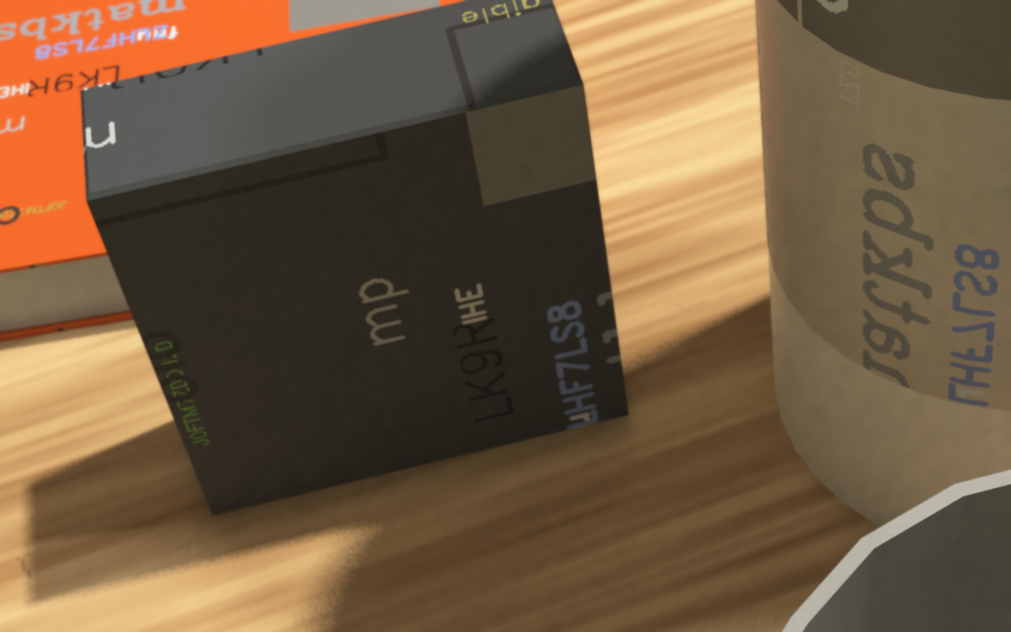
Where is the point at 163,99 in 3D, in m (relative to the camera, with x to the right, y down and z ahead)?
(-0.057, -0.036, 0.313)

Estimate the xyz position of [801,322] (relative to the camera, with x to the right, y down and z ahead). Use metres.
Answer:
(0.051, 0.001, 0.320)

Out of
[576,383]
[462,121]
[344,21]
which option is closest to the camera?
[462,121]

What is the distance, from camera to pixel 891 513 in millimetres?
330

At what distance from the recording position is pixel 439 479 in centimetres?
35.7

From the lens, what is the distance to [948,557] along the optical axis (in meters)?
0.24

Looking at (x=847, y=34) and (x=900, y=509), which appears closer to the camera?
(x=847, y=34)

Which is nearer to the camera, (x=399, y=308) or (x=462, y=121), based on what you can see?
(x=462, y=121)

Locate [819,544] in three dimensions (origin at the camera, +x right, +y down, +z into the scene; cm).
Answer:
(5.6, 4.1, 33.4)

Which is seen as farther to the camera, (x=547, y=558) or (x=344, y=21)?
(x=344, y=21)

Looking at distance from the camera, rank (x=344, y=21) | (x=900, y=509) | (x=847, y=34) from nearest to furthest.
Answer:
(x=847, y=34) < (x=900, y=509) < (x=344, y=21)

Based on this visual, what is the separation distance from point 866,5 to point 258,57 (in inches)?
4.35

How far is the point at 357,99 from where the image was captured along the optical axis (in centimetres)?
30.6

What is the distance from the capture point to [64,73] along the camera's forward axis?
0.43 metres

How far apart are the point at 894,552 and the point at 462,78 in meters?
0.12

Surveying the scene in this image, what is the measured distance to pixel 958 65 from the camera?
25.3 centimetres

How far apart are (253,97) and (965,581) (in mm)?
141

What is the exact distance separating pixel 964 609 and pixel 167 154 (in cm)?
14.4

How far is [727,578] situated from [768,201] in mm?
68

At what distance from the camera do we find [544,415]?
1.167 feet

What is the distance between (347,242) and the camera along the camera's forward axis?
316mm

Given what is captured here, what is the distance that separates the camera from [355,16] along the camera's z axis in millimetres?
429

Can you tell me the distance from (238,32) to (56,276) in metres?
0.08
